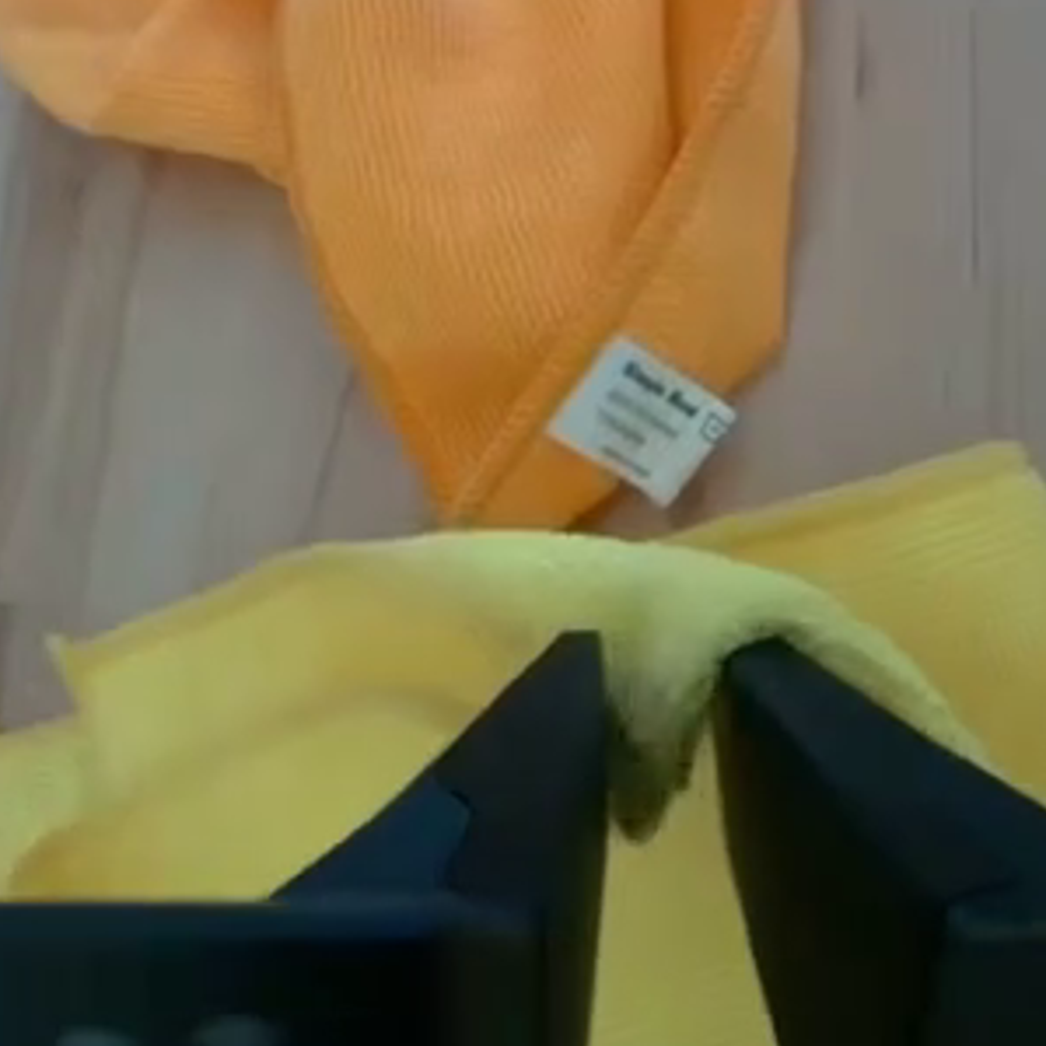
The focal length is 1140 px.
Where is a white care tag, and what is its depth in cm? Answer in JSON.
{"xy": [641, 418], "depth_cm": 19.1}
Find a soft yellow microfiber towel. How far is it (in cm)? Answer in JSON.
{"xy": [292, 690], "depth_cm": 20.4}
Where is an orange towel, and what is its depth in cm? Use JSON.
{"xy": [414, 19], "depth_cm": 20.9}
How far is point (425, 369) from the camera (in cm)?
20.3
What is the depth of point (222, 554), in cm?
22.9
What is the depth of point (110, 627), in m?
0.23
